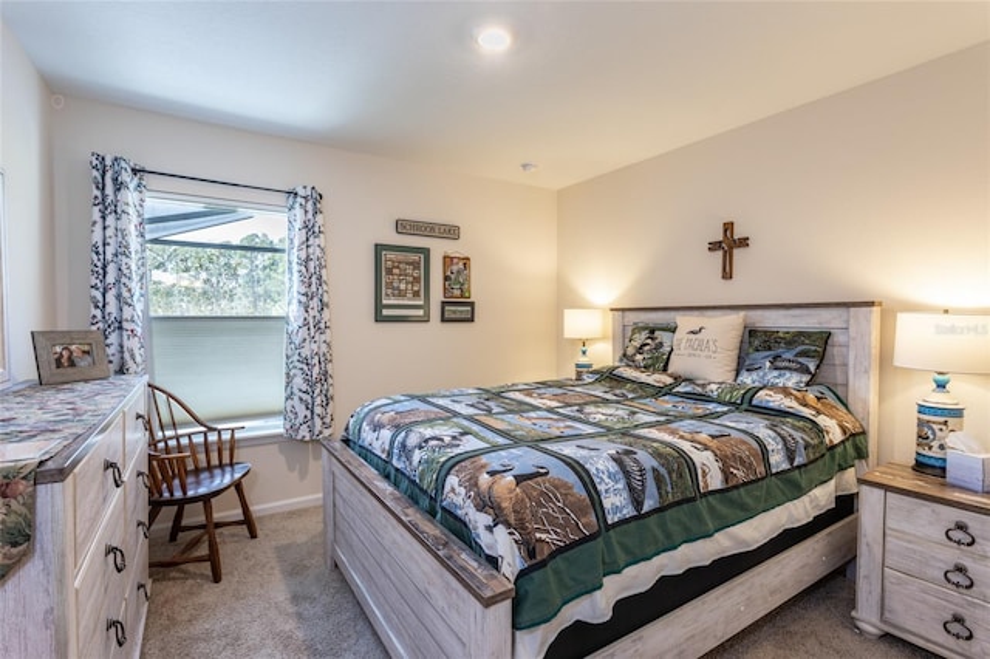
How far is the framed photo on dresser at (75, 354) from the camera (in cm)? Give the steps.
Opposite edges: (34, 359), (108, 359)
Actual size ≈ 31.2 cm
Apparent size = 108 - 34 = 74 px
Focal length ≈ 470 px
Depth = focal length * actual size / apparent size = 470 * 31.2 / 74 = 198.2 cm
